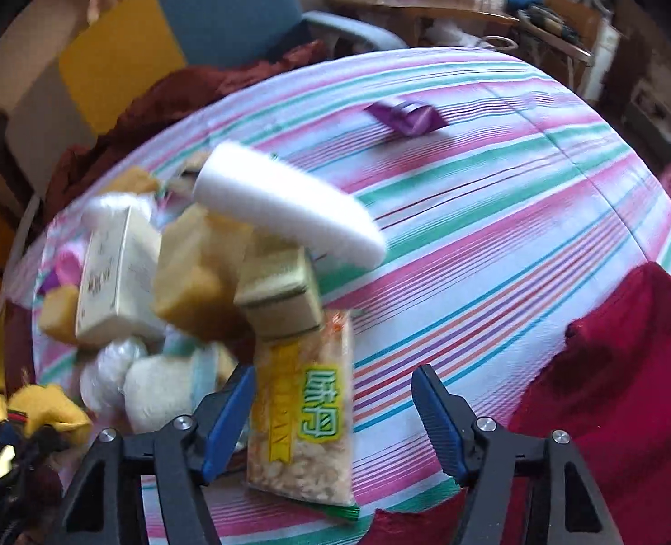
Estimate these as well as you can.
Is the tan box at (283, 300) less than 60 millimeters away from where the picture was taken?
Nope.
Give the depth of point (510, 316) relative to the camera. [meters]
0.139 meters.
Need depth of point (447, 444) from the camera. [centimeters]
7.1 centimeters.
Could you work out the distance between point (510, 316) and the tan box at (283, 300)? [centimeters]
12.8 centimeters.
